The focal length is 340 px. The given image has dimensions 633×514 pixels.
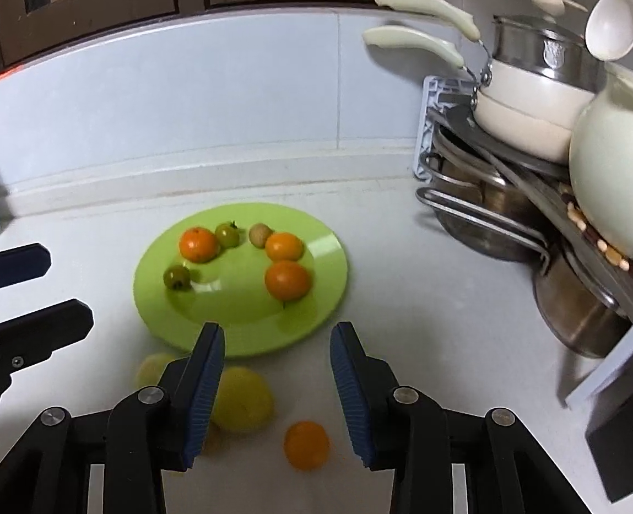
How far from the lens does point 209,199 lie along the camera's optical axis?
18.29 inches

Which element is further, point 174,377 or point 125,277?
point 125,277

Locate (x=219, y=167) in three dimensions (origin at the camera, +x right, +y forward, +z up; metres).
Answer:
(-0.137, 0.460, 0.128)

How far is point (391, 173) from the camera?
510mm

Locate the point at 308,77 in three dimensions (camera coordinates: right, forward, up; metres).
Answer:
(-0.006, 0.408, 0.238)

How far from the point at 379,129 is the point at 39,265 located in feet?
1.510

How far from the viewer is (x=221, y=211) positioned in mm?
406

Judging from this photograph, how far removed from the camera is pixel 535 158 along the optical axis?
289 mm

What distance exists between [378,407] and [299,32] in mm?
433

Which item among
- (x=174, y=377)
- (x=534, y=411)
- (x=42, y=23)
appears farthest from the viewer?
(x=42, y=23)

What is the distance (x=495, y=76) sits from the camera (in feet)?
0.979

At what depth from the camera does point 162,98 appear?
388mm

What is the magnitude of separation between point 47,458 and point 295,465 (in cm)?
18.7

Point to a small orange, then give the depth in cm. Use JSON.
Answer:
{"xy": [306, 444], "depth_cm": 20.0}

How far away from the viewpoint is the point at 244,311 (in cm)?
31.1

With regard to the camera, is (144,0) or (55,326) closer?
(55,326)

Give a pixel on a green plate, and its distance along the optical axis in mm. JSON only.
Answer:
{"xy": [327, 279], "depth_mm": 329}

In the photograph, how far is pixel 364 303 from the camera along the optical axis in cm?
33.0

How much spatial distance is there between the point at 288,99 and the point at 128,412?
43.9 centimetres
